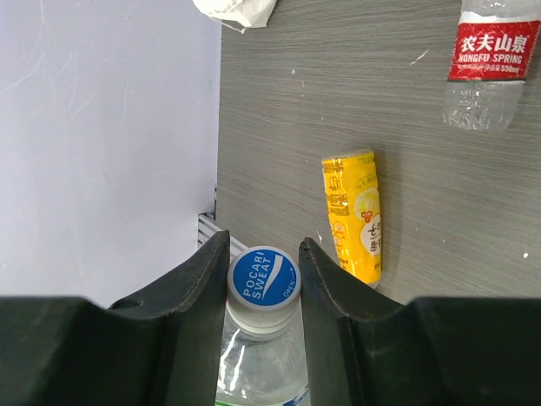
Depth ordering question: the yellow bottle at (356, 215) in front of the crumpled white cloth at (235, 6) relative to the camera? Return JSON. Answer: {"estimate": true}
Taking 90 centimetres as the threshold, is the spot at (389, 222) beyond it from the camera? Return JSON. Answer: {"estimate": false}
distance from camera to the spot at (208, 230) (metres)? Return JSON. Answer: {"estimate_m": 0.841}
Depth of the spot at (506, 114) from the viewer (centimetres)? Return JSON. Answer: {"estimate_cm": 30.0}
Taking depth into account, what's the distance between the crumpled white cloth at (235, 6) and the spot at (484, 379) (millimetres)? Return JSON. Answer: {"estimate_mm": 574}
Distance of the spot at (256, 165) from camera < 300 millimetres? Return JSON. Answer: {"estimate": false}
